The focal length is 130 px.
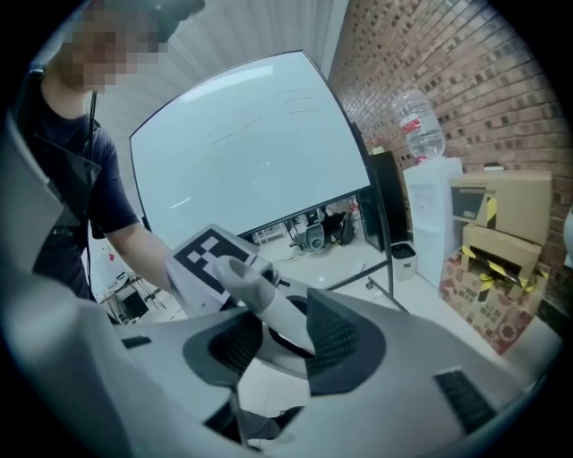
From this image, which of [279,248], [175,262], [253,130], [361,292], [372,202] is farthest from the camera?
[279,248]

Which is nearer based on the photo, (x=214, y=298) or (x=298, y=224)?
(x=214, y=298)

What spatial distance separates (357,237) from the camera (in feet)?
5.911

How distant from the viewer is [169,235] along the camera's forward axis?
0.581 meters

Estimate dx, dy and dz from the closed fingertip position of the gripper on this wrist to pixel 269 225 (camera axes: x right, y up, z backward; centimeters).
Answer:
(-6.6, 5.6, -47.4)

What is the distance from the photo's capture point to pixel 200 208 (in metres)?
0.560

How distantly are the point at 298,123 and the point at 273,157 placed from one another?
19.4cm

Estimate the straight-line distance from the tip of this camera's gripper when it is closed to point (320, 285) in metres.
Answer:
1.321

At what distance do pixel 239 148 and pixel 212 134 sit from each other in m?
0.158

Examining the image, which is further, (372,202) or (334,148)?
(372,202)

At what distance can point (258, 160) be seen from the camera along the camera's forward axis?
529mm

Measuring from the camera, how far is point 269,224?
0.579 meters

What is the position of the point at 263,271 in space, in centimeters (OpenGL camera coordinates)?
(-2.5, -4.8, -13.9)

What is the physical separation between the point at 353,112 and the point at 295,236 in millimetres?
2051

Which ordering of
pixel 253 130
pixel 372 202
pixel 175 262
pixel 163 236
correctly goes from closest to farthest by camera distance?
pixel 175 262 → pixel 253 130 → pixel 163 236 → pixel 372 202

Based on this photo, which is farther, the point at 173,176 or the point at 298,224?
the point at 298,224

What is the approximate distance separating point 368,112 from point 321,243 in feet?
5.892

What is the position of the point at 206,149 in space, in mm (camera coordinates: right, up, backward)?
(-366, 351, -512)

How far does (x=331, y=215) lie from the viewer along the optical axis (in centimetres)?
212.9

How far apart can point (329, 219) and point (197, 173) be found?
1.924 m

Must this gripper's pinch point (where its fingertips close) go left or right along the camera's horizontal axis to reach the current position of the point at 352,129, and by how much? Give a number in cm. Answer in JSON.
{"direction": "right", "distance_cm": 31.0}

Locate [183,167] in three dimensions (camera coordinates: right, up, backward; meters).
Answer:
(-0.497, 0.283, -0.522)

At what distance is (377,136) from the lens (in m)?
1.156

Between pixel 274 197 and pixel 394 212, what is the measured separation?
1.361 meters

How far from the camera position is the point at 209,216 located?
22.34 inches

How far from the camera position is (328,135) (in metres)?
0.515

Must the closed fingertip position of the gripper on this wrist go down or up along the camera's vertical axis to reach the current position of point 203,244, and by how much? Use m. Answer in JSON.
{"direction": "up", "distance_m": 0.035}
